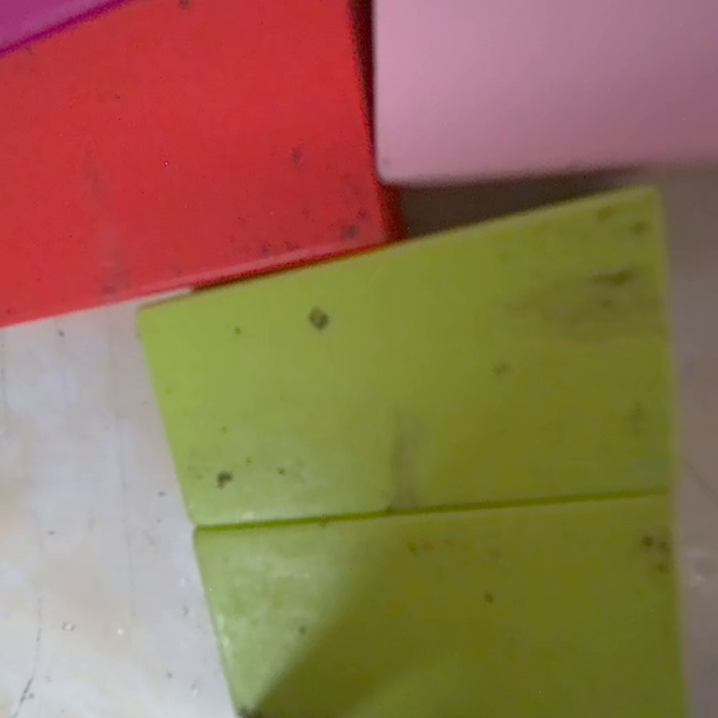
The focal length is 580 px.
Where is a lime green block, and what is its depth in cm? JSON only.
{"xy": [478, 616], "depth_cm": 7.2}
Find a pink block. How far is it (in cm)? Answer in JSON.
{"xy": [649, 37], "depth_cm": 5.3}
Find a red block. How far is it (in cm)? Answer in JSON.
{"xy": [149, 154], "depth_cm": 6.8}
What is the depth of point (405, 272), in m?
0.062
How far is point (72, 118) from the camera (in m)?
0.069
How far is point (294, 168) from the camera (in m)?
0.064
